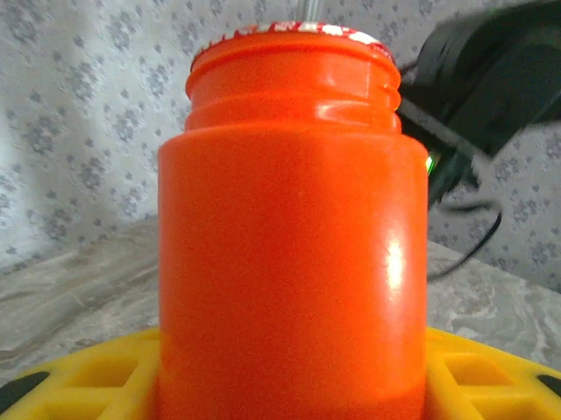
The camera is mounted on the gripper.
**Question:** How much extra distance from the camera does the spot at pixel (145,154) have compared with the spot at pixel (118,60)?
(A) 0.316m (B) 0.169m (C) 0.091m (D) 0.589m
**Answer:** C

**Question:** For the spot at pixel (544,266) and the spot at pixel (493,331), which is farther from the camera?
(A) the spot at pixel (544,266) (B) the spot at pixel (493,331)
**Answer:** A

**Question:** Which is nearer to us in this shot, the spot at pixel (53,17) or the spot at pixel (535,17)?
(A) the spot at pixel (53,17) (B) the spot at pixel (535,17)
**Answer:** B

